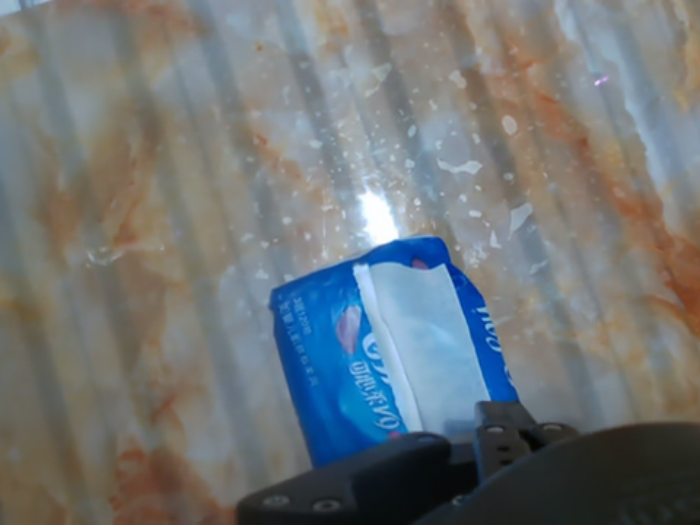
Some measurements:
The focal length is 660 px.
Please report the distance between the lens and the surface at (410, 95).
approximately 37.4 centimeters
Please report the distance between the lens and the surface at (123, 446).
approximately 35.6 centimeters
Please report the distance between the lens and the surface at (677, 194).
approximately 36.5 centimeters
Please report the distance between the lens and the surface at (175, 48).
approximately 38.0 centimeters
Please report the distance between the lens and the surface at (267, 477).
approximately 35.3 centimeters
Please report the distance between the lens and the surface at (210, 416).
approximately 35.7 centimeters
